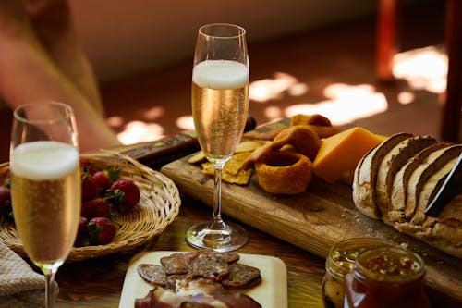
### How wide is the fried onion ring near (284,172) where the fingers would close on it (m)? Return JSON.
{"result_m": 0.06}

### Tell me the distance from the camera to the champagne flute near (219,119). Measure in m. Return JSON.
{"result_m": 1.23}

